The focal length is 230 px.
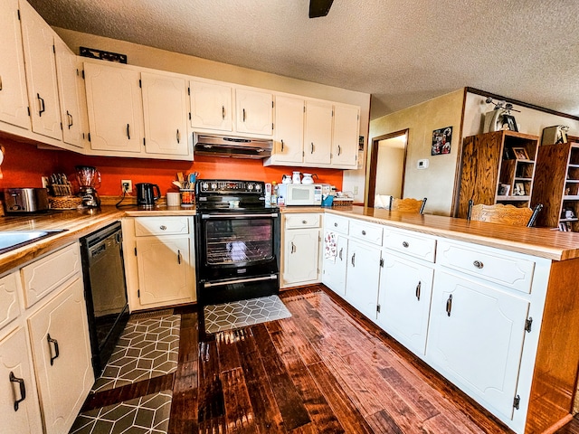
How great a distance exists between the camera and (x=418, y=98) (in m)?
3.42

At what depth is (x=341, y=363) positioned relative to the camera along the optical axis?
5.03 feet

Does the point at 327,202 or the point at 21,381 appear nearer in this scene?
the point at 21,381

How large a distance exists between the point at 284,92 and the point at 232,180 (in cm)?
129

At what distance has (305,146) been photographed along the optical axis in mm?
2738

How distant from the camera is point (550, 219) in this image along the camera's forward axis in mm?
3514

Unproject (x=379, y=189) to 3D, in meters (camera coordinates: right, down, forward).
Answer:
(2.40, -0.74, 6.25)

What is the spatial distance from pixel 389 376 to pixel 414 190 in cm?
313

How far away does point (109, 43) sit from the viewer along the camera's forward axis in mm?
2203

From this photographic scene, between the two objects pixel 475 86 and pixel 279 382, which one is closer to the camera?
pixel 279 382

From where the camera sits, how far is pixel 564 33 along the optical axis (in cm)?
194

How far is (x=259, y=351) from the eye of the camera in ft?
5.36

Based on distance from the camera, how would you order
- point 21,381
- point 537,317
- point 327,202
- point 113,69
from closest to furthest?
1. point 21,381
2. point 537,317
3. point 113,69
4. point 327,202

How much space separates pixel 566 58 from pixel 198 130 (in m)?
3.71

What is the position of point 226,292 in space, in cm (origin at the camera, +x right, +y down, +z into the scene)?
(-60, 73, 225)

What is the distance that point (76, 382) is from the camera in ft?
3.60

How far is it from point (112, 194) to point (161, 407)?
2011mm

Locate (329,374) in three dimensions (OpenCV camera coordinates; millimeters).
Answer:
(246, 965, 1432)

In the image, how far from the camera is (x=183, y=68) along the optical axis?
8.04 feet

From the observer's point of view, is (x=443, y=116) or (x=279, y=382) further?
(x=443, y=116)

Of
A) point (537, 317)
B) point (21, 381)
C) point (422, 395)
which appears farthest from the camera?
point (422, 395)

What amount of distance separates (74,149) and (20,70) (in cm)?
66

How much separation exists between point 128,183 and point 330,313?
2.38m
